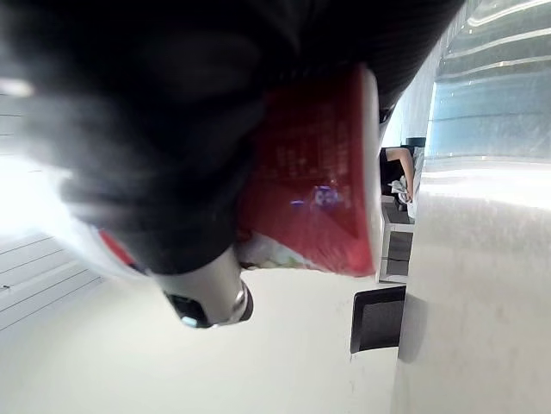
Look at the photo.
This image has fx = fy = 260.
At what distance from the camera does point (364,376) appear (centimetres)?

From where the picture was taken, point (364,376) is about 97.5 cm away.

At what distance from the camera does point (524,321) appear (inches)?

The distance between the lens and point (524,321) is 7.0 in.

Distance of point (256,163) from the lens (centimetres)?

Relative to the camera, point (256,163) sits at a depth of 7.5 cm.

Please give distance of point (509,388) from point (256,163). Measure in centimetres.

In the real scene, point (509,388) and point (256,163) are separated by 25.3 cm, point to point.

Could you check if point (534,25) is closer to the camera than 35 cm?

Yes.

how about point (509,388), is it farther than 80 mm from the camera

Yes.

